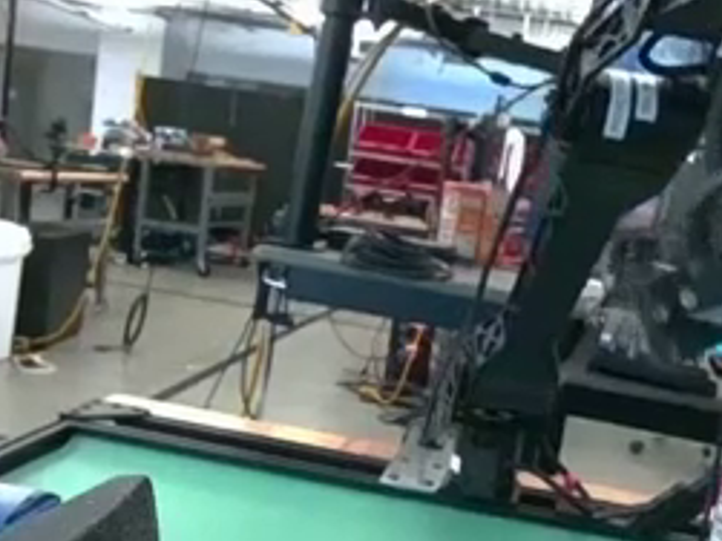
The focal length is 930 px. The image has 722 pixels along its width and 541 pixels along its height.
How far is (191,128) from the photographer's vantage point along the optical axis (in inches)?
245.87

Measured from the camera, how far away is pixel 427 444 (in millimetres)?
853

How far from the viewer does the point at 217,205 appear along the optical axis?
656.9cm

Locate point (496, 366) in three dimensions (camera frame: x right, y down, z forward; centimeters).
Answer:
(10.9, 7.8, 73.9)

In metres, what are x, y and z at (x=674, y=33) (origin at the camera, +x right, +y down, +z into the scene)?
(0.176, -0.132, 0.526)

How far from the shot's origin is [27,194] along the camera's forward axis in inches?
223.85

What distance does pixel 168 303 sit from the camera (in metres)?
6.290

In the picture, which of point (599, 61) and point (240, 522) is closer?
point (599, 61)

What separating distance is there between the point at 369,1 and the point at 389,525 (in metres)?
0.884

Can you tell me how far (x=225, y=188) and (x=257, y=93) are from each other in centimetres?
78.4

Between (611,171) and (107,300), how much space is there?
5967mm

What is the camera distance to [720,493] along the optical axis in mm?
557

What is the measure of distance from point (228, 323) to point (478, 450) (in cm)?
526.0

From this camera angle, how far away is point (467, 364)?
771 millimetres

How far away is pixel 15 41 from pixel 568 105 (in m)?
6.122

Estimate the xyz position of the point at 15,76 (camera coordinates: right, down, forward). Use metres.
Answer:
(-2.161, -1.206, 6.097)

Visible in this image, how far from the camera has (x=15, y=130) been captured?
5.997m

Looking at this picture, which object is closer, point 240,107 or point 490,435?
point 490,435

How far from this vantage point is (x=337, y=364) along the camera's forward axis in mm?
5516

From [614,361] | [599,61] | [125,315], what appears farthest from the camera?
[125,315]

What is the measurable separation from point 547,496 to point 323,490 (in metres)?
0.202

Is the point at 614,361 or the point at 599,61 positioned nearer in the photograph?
the point at 599,61

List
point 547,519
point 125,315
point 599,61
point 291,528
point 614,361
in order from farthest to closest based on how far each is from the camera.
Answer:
point 125,315, point 614,361, point 547,519, point 291,528, point 599,61
